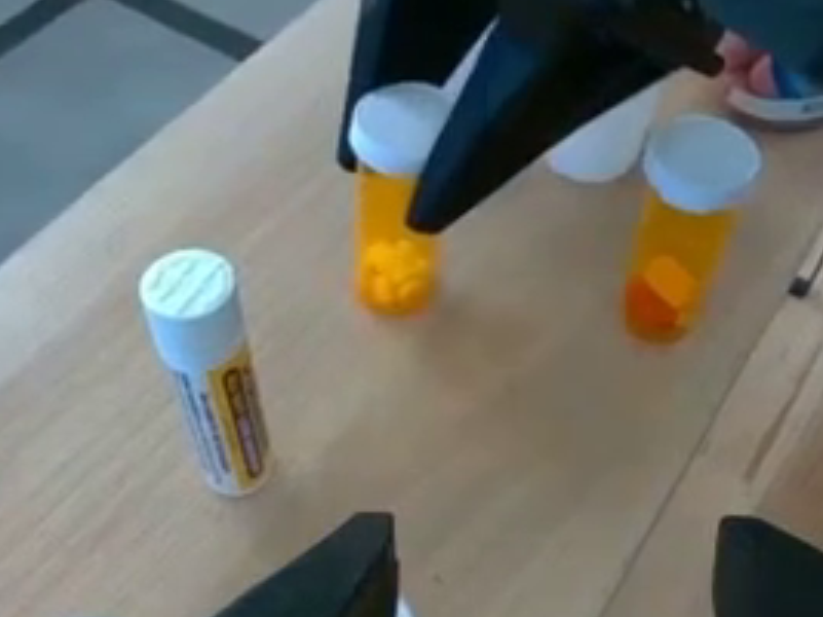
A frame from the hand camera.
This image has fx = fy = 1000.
Can you estimate how wide the white tube at (208, 374) actually is?
17 mm
distance camera the white tube at (208, 374)
A) 204 mm
B) 123 mm
A)
